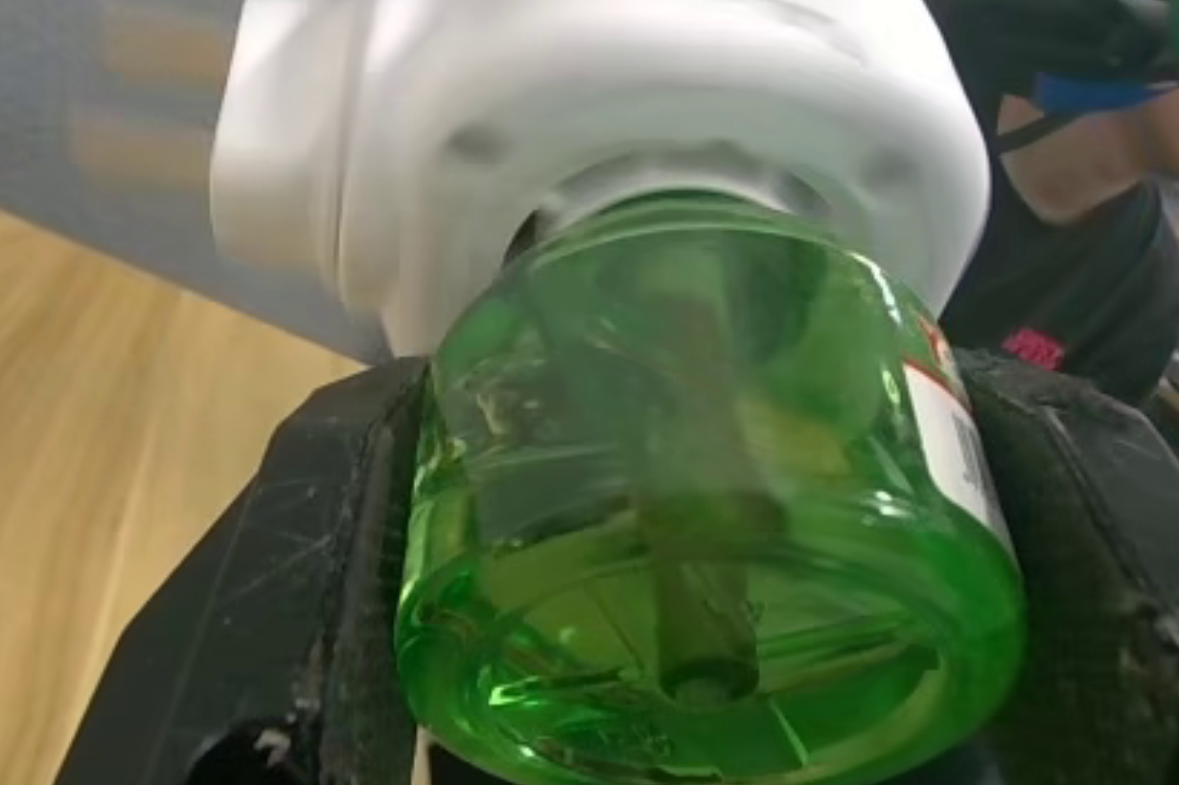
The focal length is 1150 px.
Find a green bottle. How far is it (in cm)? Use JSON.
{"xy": [711, 504], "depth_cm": 6.7}
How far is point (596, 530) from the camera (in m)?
0.07
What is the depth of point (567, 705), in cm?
8.0
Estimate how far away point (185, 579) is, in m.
0.07
